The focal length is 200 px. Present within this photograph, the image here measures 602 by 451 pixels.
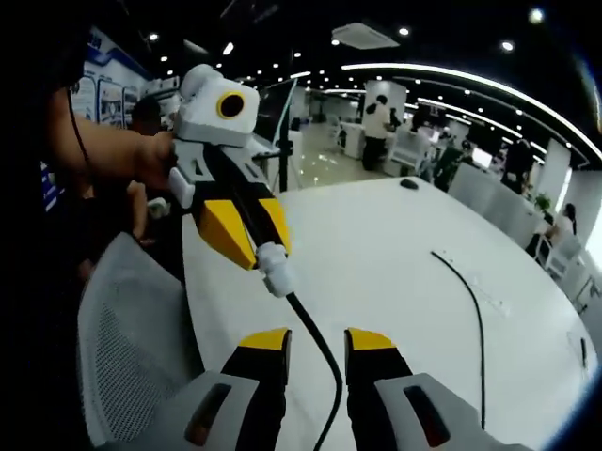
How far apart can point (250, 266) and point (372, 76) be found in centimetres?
663.0

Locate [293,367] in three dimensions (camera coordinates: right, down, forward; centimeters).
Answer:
(-2.2, 18.5, 23.0)

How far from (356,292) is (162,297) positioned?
345 millimetres

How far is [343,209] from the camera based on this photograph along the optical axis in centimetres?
60.2

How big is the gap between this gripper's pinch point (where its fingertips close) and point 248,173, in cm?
13.2

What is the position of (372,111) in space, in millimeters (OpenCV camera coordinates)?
(1127, -2234, 2996)

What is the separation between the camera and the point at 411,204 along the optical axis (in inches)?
27.85

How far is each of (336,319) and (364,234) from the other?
26.8cm

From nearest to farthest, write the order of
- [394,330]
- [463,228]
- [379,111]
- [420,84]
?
[394,330], [463,228], [379,111], [420,84]

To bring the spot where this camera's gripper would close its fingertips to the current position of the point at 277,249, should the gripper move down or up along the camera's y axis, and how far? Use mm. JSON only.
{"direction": "up", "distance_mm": 52}

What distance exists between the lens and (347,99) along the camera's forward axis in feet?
16.260

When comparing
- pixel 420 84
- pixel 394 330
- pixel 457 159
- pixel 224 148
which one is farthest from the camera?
pixel 420 84

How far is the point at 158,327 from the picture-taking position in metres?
0.203

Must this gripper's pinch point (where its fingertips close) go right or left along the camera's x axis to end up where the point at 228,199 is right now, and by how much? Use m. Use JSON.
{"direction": "left", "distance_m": 0.061}

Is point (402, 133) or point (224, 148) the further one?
point (402, 133)

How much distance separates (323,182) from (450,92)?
5.198 m

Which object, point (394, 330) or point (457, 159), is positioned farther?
point (457, 159)

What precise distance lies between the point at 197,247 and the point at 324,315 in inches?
12.37

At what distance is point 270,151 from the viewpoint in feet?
1.817

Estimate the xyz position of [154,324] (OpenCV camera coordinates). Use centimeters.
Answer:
(-22.3, 13.1, 19.9)

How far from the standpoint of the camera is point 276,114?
0.537 metres

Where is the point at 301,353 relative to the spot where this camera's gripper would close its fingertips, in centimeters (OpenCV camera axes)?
(-1.6, 11.1, 12.4)

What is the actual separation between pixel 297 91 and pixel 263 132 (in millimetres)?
5614

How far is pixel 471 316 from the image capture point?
0.300m

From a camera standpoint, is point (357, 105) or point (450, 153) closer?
point (450, 153)

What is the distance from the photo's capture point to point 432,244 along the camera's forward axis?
502mm

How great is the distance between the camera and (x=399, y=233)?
52.9 centimetres
